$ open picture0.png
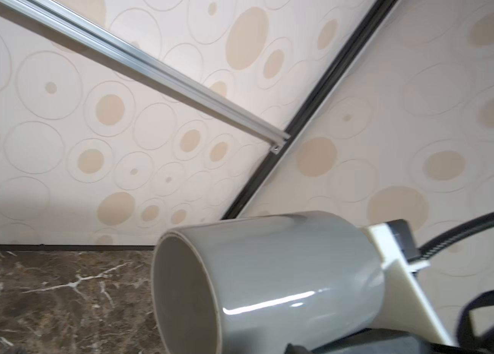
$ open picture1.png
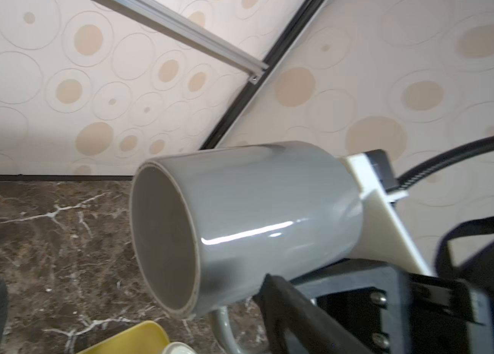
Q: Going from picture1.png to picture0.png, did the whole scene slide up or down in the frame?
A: down
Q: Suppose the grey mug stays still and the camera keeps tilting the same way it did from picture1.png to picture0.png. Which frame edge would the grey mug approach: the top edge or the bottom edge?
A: the bottom edge
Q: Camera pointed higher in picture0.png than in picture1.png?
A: yes
